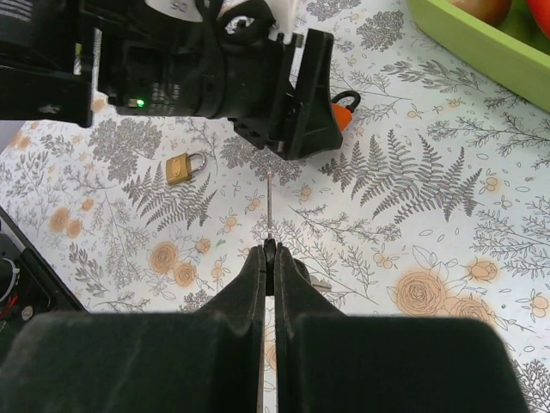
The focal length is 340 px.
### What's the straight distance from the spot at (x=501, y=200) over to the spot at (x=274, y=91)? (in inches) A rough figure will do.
9

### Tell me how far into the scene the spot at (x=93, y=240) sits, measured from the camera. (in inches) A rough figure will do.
18

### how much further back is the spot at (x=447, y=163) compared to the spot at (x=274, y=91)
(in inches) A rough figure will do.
3

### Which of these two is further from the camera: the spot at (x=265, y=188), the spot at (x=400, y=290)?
spot at (x=265, y=188)

